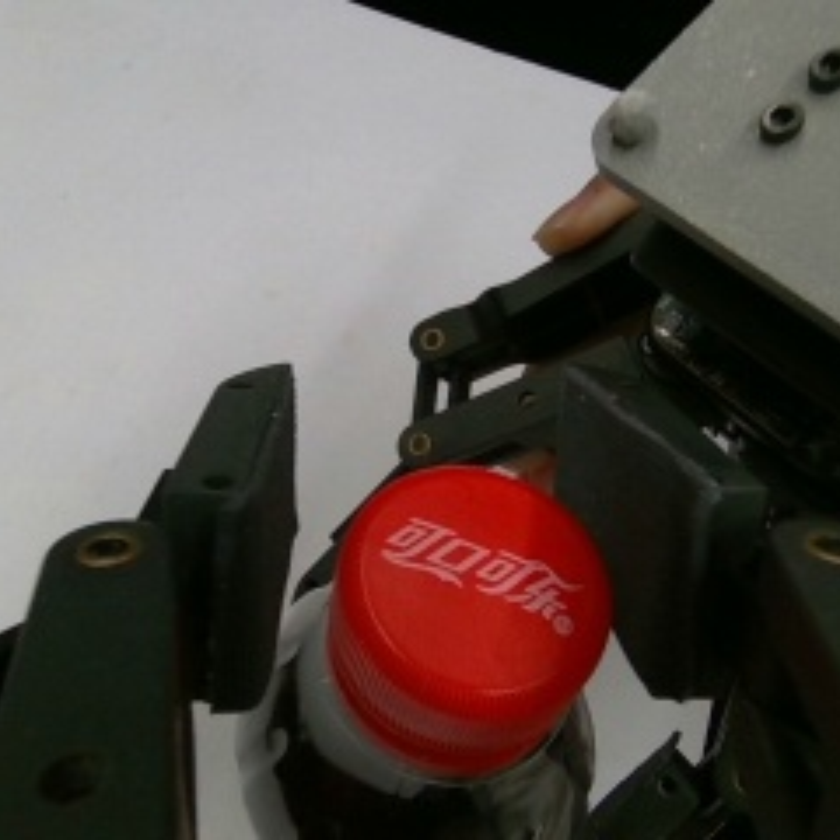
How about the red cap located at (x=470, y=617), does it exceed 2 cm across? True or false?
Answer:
true
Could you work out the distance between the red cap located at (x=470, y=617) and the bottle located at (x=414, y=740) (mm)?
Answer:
16 mm
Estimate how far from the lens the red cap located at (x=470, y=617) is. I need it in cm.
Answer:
8.5 cm
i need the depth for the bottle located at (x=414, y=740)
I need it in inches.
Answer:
3.4 in
